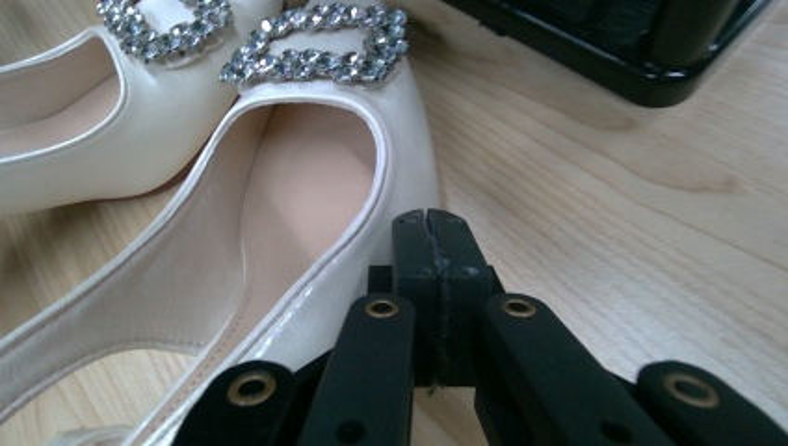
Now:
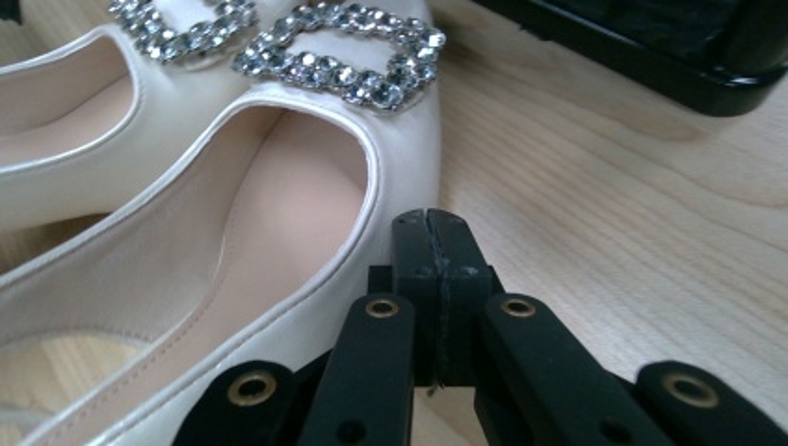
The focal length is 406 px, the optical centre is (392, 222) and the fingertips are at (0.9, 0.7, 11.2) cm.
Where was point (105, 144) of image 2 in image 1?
[95, 136]
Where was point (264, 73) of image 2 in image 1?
[254, 77]
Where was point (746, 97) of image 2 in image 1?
[676, 89]
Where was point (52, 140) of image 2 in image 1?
[50, 132]
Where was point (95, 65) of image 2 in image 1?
[88, 64]
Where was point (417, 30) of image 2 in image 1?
[380, 13]
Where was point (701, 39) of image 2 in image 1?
[636, 34]
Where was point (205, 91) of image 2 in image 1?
[186, 88]
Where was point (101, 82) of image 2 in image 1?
[93, 80]
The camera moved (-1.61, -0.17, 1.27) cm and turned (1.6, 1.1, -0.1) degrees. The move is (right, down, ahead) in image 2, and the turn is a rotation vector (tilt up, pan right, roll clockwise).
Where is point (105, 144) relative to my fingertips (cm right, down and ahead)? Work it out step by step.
In image 1: (95, 136)
Lens distortion: small
Without the rotation = (95, 136) rotated by (-1.6, -1.1, 0.1) degrees = (85, 146)
Parallax in x = 85 - 105 = -20 px
Pixels from centre = 85 - 392 = -307 px
Depth = (focal length · move right - pixels from centre · move ahead) / parallax = (406 · (-1.61) - (-307) · 1.27) / (-20) = (-653.66 - (-389.89)) / (-20) = -263.77 / (-20) = 13.2 cm
Right of the camera ≈ -9.5 cm
Down from the camera ≈ -2.6 cm
From the fingertips = (right, down, depth) - fingertips = (-9.5, -2.6, 13.2) - (0.9, 0.7, 11.2) = (-10.4, -3.3, 2.0) cm
Between the fingers? no
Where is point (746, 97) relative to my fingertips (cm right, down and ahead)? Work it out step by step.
In image 1: (676, 89)
Lens distortion: small
Without the rotation = (676, 89) rotated by (-1.6, -1.1, 0.1) degrees = (662, 104)
Parallax in x = 662 - 746 = -84 px
Pixels from centre = 662 - 392 = 270 px
Depth = (focal length · move right - pixels from centre · move ahead) / parallax = (406 · (-1.61) - 270 · 1.27) / (-84) = (-653.66 - 342.9) / (-84) = -996.56 / (-84) = 11.9 cm
Right of the camera = (x - centre x) · depth / focal length = (746 - 392) · 11.9 / 406 = 10.4 cm
Down from the camera = (y - centre y) · depth / focal length = (97 - 222) · 11.9 / 406 = -3.7 cm
From the fingertips = (right, down, depth) - fingertips = (10.4, -3.7, 11.9) - (0.9, 0.7, 11.2) = (9.5, -4.4, 0.7) cm
Between the fingers? no
